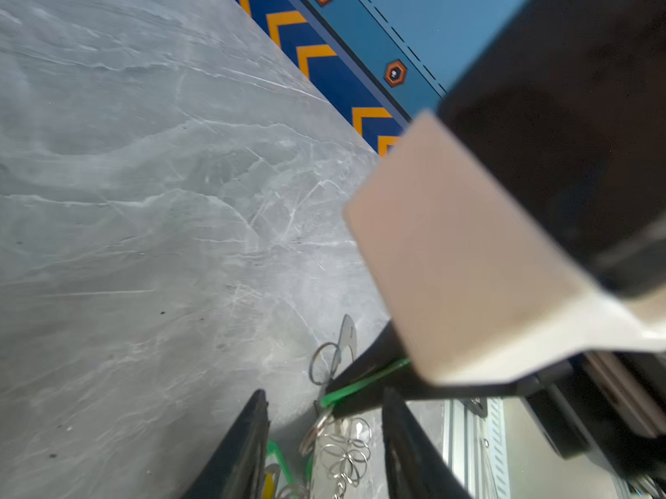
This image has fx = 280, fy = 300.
Depth comparison of the spot at pixel (224, 41) and the spot at pixel (264, 395): the farther is the spot at pixel (224, 41).
Between the spot at pixel (234, 133) and the spot at pixel (543, 418), the greater distance from the camera belongs to the spot at pixel (234, 133).
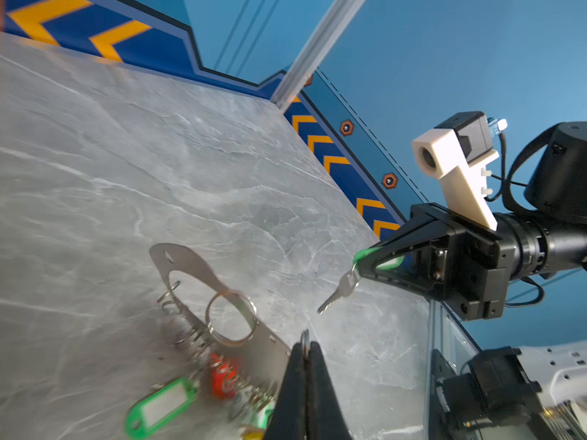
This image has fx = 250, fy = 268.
Depth comparison of the spot at pixel (137, 62) and the spot at pixel (29, 17): the farther is the spot at pixel (137, 62).
Between the spot at pixel (517, 350) and the spot at pixel (141, 206), the greater distance from the camera belongs to the spot at pixel (517, 350).
